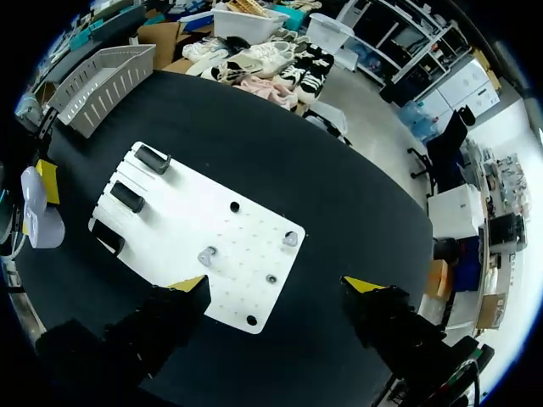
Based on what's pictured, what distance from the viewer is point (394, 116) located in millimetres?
1845

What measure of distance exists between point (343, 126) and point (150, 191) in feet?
5.116

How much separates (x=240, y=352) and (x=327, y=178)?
29.6 centimetres

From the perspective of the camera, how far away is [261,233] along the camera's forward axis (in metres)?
0.225

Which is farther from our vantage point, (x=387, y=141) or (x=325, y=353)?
(x=387, y=141)

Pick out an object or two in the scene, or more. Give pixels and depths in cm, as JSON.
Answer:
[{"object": "white board", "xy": [170, 216], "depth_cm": 19.9}]

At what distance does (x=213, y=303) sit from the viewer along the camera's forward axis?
18.9cm

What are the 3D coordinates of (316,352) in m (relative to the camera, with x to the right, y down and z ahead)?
(0.063, 0.217, 0.210)

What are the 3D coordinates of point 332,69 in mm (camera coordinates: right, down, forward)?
(755, -1913, 1720)

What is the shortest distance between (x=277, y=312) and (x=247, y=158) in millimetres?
223

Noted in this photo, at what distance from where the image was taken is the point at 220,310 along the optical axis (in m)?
0.189

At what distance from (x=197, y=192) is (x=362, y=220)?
26.4 centimetres

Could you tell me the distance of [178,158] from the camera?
226 millimetres

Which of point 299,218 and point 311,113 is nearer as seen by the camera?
point 299,218

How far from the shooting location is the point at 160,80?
249 millimetres

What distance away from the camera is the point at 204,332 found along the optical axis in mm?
182

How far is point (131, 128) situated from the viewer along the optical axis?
21.3cm
